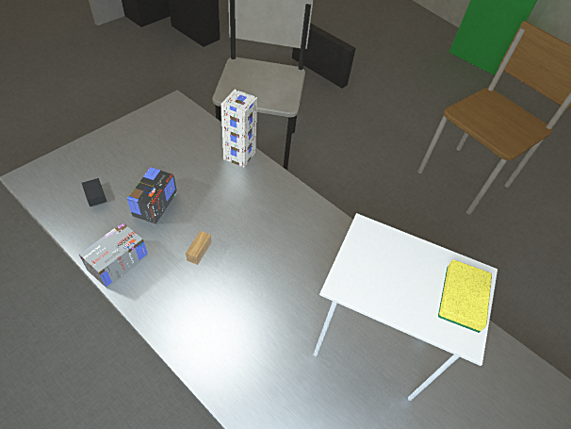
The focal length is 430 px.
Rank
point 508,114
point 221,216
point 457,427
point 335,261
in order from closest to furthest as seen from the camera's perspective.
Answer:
point 335,261
point 457,427
point 221,216
point 508,114

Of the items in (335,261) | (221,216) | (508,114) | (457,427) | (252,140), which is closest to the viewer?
(335,261)

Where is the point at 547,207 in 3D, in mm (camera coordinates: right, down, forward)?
(1557, -39, 2548)

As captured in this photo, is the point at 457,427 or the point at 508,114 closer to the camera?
the point at 457,427

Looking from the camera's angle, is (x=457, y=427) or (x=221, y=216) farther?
(x=221, y=216)

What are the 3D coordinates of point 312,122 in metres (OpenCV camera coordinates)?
(0.177, -0.609, 2.853)

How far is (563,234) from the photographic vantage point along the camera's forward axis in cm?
243.1

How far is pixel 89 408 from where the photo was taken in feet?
5.51

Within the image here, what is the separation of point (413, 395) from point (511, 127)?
6.095 ft

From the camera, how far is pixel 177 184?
118.5 centimetres

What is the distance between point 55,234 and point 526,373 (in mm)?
1130

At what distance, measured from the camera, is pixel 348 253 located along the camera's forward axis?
29.31 inches

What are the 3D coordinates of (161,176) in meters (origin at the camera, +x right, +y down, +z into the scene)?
(-0.315, -0.096, 1.102)

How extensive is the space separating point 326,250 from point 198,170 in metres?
0.43

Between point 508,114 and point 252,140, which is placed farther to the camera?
point 508,114

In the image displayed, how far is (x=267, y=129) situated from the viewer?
2.77 metres

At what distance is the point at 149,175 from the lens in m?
1.10

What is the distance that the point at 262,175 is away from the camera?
1231mm

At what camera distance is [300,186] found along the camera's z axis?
1218 mm

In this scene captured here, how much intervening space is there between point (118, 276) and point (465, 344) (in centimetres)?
73.7

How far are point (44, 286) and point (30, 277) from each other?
0.09 meters

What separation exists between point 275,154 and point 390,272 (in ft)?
6.50

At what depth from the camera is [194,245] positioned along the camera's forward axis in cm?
102.7
